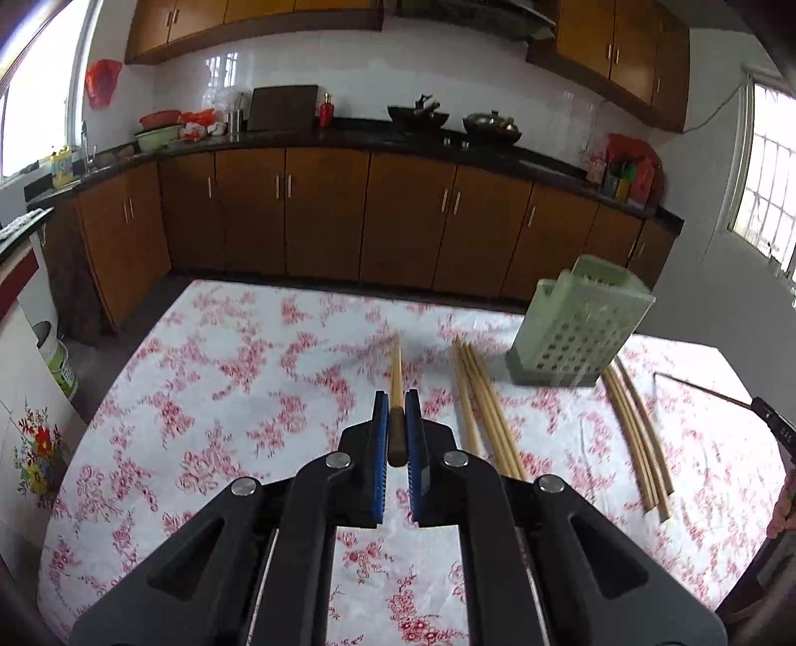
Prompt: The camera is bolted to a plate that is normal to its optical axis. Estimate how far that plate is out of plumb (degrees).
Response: 38

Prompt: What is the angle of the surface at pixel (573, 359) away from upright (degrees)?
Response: 1

